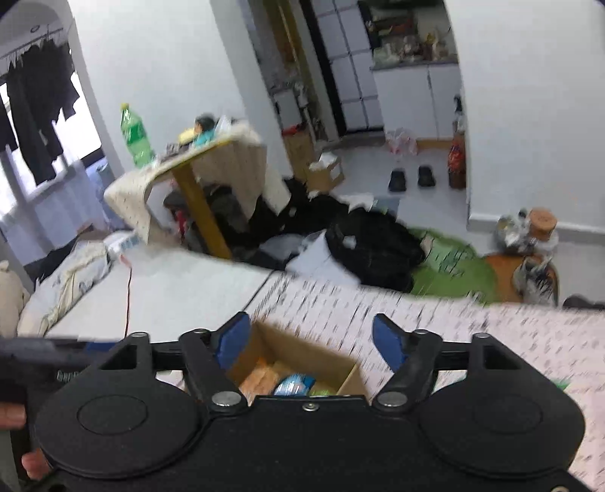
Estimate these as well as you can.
the green bottle observed depth	730 millimetres
depth reading for the black bag near <377, 248>	1034 millimetres
the black bag near <377, 248> width estimate	383 millimetres
sensor-to-box near <299, 144> distance	1857 millimetres
